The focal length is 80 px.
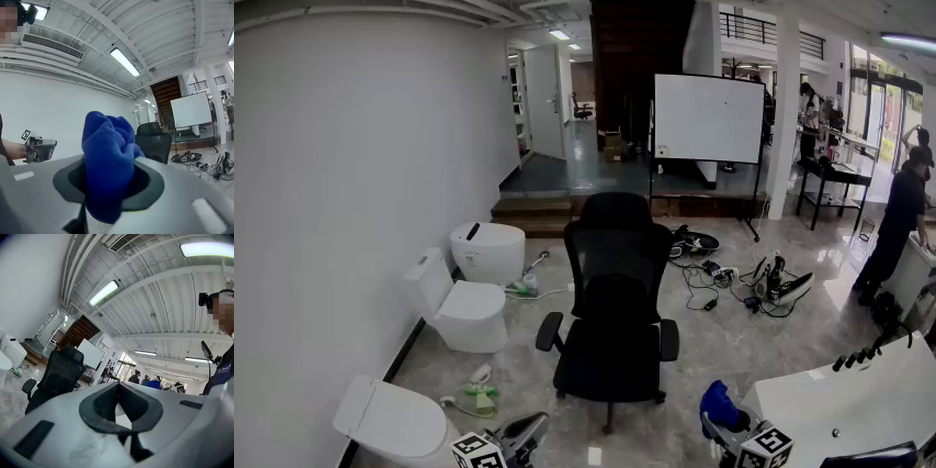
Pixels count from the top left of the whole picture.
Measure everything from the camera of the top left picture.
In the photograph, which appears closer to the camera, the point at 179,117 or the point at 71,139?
the point at 71,139

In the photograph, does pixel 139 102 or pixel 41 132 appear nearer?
pixel 41 132

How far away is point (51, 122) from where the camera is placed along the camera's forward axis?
4.594 feet

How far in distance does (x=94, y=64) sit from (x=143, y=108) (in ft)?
12.883

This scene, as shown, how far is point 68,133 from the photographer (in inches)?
65.39

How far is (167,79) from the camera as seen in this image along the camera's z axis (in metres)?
2.841

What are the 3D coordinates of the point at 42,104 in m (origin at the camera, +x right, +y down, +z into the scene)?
(-1.652, -0.273, 1.272)

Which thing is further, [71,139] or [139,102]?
[139,102]

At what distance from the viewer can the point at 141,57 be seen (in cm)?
165.7

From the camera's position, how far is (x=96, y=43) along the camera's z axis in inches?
48.81

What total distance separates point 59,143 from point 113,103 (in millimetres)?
2411

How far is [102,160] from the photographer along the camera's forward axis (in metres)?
0.065

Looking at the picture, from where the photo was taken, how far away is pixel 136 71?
1960mm

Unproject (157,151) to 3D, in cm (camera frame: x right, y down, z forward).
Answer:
(50.1, 42.6, 87.6)

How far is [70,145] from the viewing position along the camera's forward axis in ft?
5.350

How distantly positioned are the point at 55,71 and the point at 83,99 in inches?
43.04

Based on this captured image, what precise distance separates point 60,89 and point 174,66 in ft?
12.111
